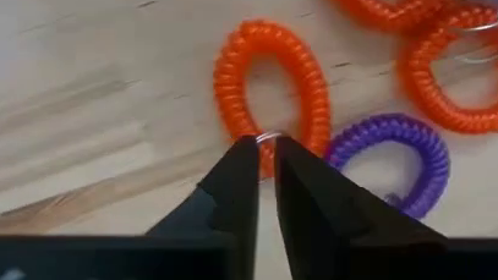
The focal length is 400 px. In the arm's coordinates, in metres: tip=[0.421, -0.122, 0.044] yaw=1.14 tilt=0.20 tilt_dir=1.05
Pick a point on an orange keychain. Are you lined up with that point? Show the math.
Orange keychain: pixel (263, 91)
Where the gripper would land: (250, 117)
Gap right in the image ≈ 0.006 m
Gap up in the image ≈ 0.008 m
Image right, in the arm's axes = (cos(yaw), sin(yaw)) = (cos(1.14), sin(1.14)) = (0.418, 0.909)
Image up, in the arm's axes = (-sin(yaw), cos(yaw)) = (-0.909, 0.418)
Move = gap right * image right + gap up * image up = 0.006 * (0.418, 0.909) + 0.008 * (-0.909, 0.418) = (-0.005, 0.009) m
Goal = tip + move = (0.421, -0.122) + (-0.005, 0.009) = (0.416, -0.113) m
Length of the move = sqrt((-0.005)^2 + 0.009^2) = 0.010 m
Lined up (within 0.02 m)? 0.010 < 0.02, so yes
